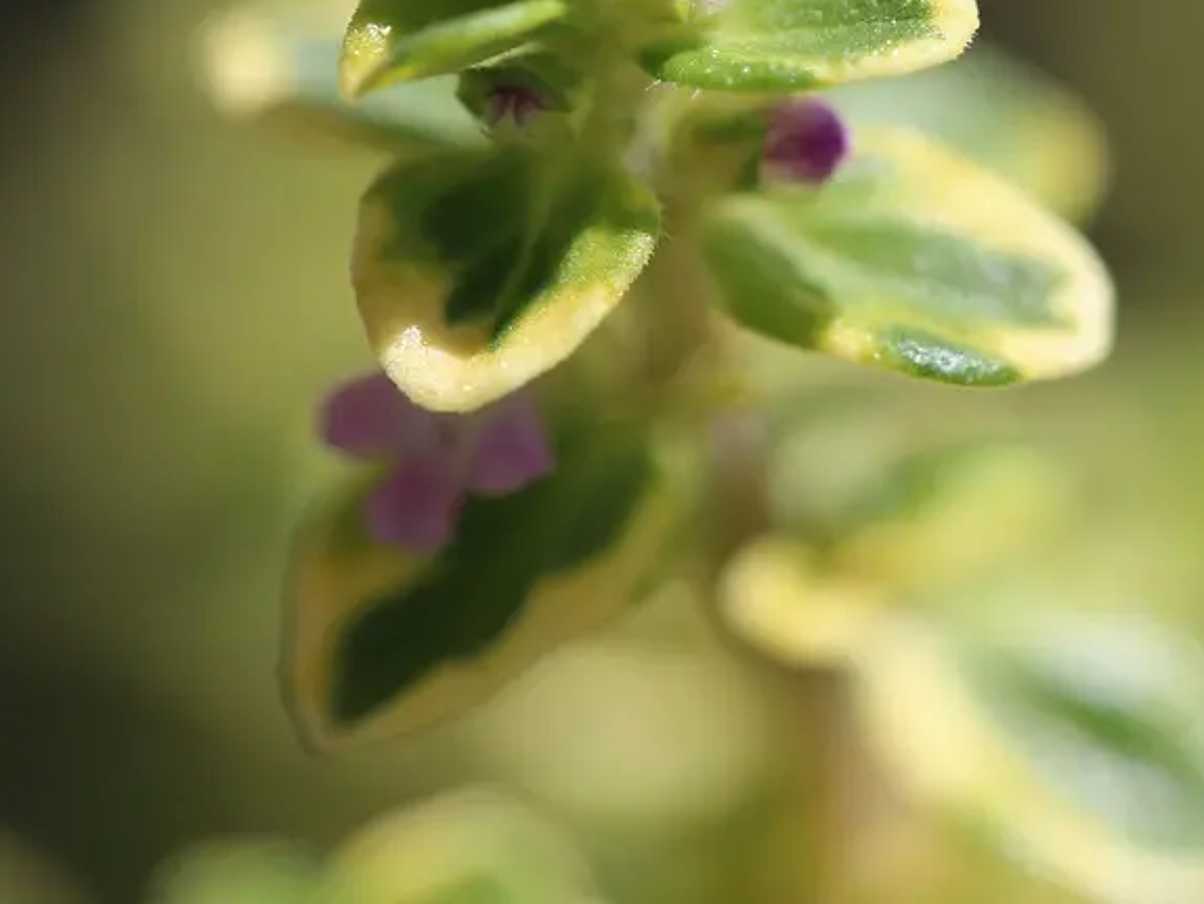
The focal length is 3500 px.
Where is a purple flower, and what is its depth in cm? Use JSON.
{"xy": [433, 456], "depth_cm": 6.9}
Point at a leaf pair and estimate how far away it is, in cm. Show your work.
Location: (768, 267)
Edge pixels: (353, 261), (1108, 280)
Apparent span = √((1108 - 353)² + (280 - 261)²) = 755 px
Actual span ≈ 1.4 cm
Distance = focal length · actual span / apparent span = 3500 · 1.4 / 755 = 6.5 cm
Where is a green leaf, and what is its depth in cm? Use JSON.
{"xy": [913, 269], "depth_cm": 6.8}
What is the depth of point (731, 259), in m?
0.067
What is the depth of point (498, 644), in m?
0.070
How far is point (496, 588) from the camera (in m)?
0.071
